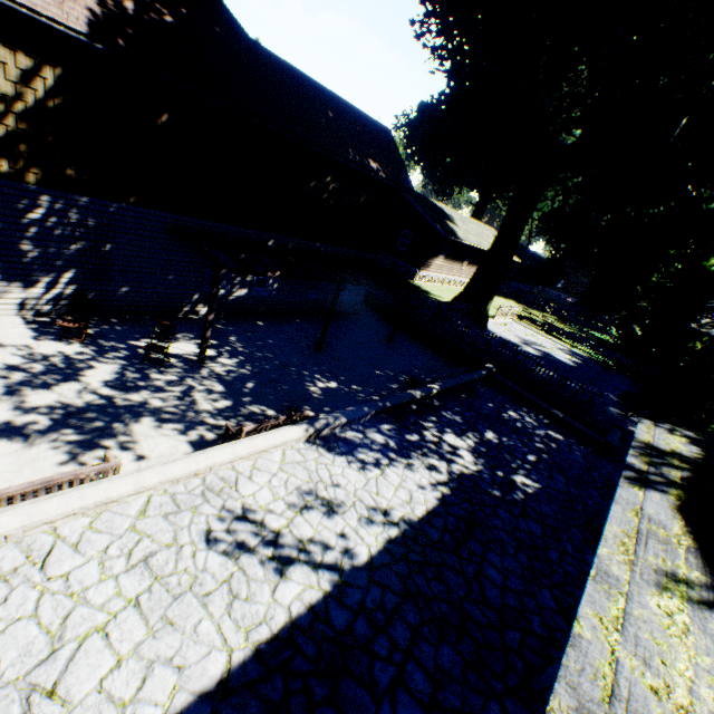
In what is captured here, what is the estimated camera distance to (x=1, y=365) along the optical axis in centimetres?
802

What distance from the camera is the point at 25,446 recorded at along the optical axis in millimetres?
6523

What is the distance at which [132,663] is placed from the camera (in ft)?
12.3

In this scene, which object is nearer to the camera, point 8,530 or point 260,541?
point 8,530

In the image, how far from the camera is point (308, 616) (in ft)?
15.5

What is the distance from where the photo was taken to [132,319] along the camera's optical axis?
38.1ft

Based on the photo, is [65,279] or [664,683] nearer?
[664,683]

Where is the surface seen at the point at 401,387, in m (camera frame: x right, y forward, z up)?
(1.73, 14.05, -1.21)

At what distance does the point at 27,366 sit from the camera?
27.1 feet

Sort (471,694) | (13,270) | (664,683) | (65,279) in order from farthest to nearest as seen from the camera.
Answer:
1. (65,279)
2. (13,270)
3. (471,694)
4. (664,683)

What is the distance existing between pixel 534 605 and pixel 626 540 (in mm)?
3626

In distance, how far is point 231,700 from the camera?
12.3 ft

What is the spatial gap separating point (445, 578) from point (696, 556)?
3555 mm

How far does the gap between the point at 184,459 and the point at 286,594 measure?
2602mm

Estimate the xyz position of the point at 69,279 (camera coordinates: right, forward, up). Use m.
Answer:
(-8.15, 10.12, 2.20)

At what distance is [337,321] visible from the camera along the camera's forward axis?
59.7 feet

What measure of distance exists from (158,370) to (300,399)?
3.98 m

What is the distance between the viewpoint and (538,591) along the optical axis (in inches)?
250

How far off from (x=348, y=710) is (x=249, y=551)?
2.21 m

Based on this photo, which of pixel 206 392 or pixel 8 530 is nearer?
pixel 8 530

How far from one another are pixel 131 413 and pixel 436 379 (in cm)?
1135

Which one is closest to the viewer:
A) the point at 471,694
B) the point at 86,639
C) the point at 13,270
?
the point at 86,639

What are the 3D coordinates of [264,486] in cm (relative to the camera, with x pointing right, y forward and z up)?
(-163, 632, -230)
